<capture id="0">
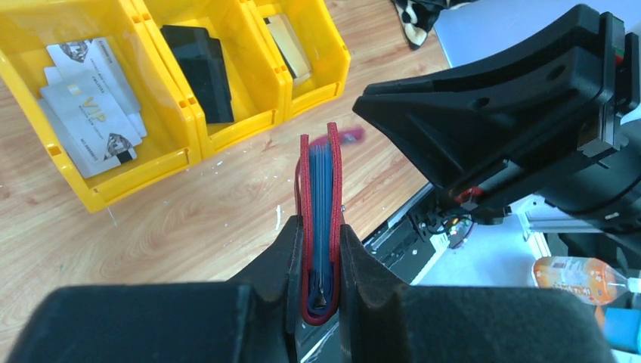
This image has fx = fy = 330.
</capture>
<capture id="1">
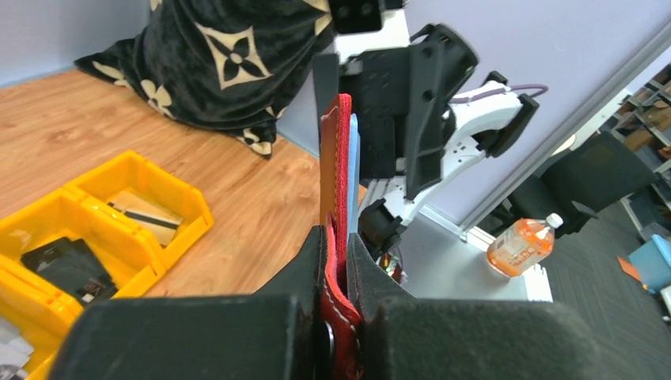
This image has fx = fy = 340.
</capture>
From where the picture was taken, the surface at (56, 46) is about 70.9 cm away.
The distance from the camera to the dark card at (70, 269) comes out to 46.9 cm.
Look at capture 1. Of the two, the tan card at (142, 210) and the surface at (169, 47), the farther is the surface at (169, 47).
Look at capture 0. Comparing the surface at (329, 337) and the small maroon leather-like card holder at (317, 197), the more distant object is the surface at (329, 337).
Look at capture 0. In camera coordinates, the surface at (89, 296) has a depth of 3.3 cm.
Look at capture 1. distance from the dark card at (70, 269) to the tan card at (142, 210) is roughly 14.1 cm
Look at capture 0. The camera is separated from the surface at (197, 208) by 39.3 cm.
